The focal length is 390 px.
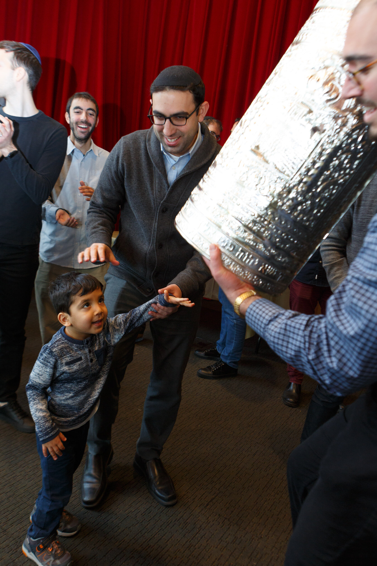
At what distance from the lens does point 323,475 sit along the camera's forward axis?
0.80 meters

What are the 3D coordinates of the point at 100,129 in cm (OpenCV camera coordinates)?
(-86, -150, 377)

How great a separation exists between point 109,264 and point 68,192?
2.44ft

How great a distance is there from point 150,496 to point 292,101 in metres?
1.50

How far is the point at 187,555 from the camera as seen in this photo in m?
1.31

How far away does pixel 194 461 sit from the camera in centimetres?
177

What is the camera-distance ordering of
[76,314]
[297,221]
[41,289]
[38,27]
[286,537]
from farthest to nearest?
[38,27], [41,289], [286,537], [76,314], [297,221]

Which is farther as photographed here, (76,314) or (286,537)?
(286,537)

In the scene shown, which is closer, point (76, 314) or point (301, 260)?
point (301, 260)

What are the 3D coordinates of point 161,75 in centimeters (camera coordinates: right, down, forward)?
(-9, -65, 121)

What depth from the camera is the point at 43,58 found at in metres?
3.40

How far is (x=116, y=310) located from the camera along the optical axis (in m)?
1.47

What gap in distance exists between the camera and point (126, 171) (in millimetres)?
1357

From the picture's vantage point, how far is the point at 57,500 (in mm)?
1151

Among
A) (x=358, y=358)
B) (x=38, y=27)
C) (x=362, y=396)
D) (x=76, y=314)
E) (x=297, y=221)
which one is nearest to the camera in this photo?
(x=358, y=358)

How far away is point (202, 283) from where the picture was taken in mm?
1379

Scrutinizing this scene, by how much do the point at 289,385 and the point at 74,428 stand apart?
1.59 metres

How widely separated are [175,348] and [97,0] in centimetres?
346

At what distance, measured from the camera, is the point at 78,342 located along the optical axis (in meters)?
1.21

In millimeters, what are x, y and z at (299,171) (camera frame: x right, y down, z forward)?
(187, -187, 650)

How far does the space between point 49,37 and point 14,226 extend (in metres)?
2.63

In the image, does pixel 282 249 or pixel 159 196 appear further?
pixel 159 196

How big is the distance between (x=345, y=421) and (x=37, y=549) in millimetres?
996
